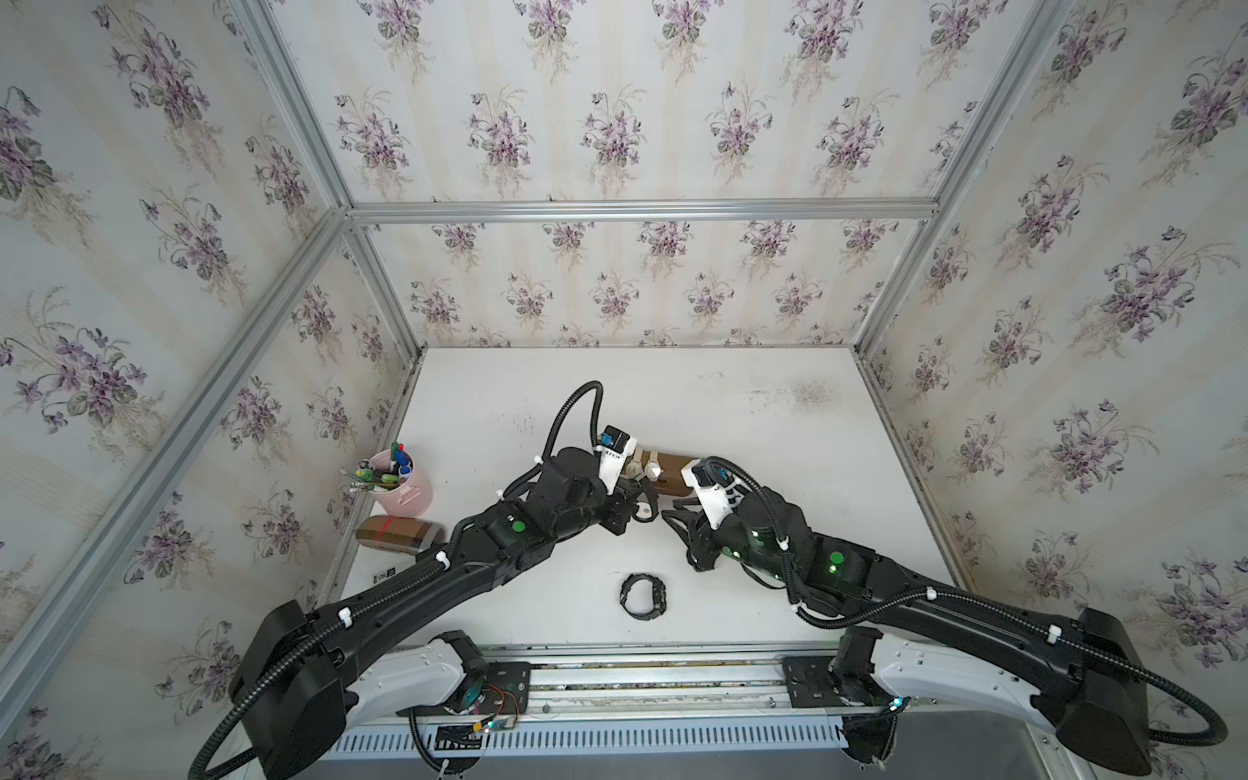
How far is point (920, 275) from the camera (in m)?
1.056
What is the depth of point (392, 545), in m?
0.846
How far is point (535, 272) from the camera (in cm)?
108.9
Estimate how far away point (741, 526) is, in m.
0.629
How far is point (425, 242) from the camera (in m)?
1.021
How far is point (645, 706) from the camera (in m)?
0.730
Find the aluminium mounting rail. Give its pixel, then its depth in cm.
(568, 683), 75.6 cm
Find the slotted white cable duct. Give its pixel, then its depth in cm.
(822, 730), 71.2 cm
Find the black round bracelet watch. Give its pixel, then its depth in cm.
(660, 591), 79.8 cm
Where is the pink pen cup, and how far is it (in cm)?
(402, 489), 84.7 cm
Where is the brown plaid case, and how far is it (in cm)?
(392, 534), 87.1 cm
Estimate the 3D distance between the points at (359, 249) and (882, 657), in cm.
116.6
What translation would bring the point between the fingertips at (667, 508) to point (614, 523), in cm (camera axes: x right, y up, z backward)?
-7.9, -0.8, 5.4
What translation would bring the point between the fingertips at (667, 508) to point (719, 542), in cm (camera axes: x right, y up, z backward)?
6.2, -2.3, 9.4
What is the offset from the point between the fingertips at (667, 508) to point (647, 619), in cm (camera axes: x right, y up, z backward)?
-2.7, -19.9, -6.3
